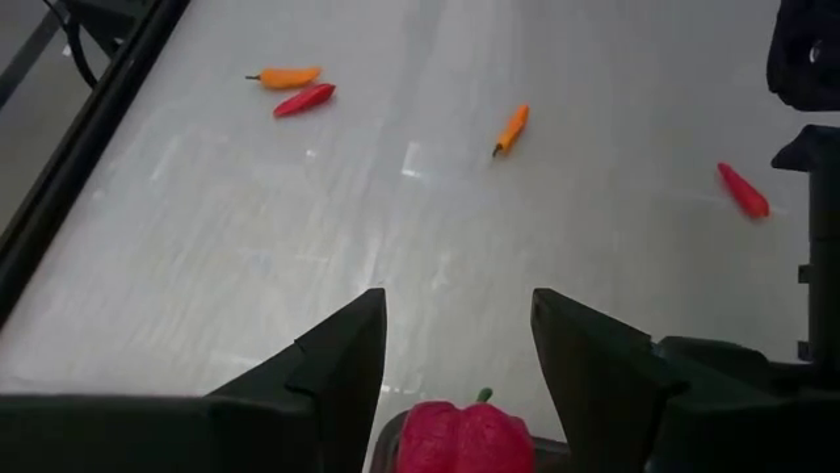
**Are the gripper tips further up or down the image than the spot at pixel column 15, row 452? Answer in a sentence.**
The gripper tips are further up in the image.

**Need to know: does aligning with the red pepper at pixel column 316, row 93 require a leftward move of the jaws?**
Yes.

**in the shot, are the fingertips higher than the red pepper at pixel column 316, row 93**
No.

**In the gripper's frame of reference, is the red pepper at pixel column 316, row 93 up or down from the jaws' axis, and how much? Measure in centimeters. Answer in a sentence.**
The up/down move of the end effector in its own frame that lines it up with the red pepper at pixel column 316, row 93 is 4.9 cm up.

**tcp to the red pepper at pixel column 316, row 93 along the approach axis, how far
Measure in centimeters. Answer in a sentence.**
In the pointing direction, the distance still to close between the jaws and the red pepper at pixel column 316, row 93 is 31.0 cm.

